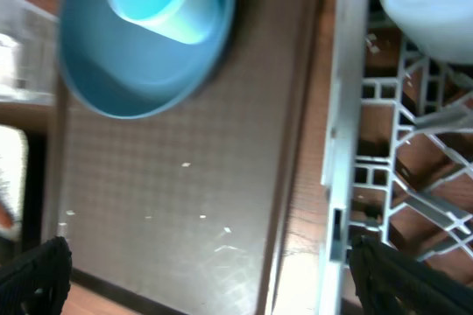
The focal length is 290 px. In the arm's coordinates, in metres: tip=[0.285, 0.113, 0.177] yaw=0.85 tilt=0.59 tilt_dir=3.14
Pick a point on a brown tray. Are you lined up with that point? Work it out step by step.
Brown tray: at (168, 192)
Going straight down, the gripper lands at: (284, 196)
Error right in the picture ≈ -0.123 m
Error up in the picture ≈ -0.003 m
Picture right, in the arm's axes = (cos(yaw), sin(yaw)) = (cos(0.85), sin(0.85)) = (0.660, 0.751)
Picture up, in the arm's axes = (-sin(yaw), cos(yaw)) = (-0.751, 0.660)
Move = error right · picture right + error up · picture up = -0.123 · (0.660, 0.751) + (-0.003) · (-0.751, 0.660) = (-0.079, -0.094) m
New position = tip + move = (0.285, 0.113) + (-0.079, -0.094) = (0.206, 0.019) m
Length of the move = √((-0.079)² + (-0.094)²) = 0.123 m
Lined up (within 0.02 m)? 0.123 ≥ 0.02, so no
